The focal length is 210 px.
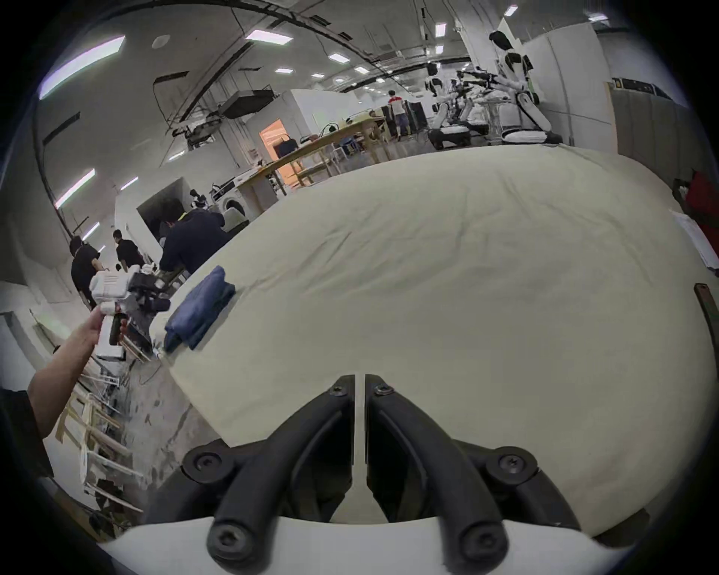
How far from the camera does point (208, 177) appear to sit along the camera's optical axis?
5420 millimetres

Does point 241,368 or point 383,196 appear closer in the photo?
point 241,368

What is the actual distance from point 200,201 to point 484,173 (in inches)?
255.01

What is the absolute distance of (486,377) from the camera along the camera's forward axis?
0.452 ft

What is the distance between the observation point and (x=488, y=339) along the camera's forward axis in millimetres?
160

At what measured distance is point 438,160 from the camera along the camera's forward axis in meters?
0.678

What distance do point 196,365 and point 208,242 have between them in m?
1.302

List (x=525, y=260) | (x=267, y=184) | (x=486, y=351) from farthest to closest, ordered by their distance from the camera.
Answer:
(x=267, y=184) → (x=525, y=260) → (x=486, y=351)

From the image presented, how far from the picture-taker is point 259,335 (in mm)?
276

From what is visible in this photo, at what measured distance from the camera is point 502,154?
0.553 m

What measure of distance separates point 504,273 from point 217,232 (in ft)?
5.446

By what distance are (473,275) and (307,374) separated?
0.688ft

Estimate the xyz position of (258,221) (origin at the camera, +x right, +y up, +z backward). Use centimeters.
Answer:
(-54.5, 35.8, -102.6)

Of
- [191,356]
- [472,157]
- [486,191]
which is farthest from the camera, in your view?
[472,157]

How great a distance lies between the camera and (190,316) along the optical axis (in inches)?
13.22

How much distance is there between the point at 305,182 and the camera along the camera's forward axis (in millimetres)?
3373

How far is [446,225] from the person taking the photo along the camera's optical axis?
316mm

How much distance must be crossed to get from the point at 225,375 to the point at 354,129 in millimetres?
1887

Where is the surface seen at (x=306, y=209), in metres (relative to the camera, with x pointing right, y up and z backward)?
(-0.199, 0.292, -0.740)

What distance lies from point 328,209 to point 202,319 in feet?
1.499

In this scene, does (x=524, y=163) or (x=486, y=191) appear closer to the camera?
(x=486, y=191)

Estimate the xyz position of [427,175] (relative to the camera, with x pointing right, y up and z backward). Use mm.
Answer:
(205, 343, -568)

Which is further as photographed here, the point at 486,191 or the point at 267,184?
the point at 267,184
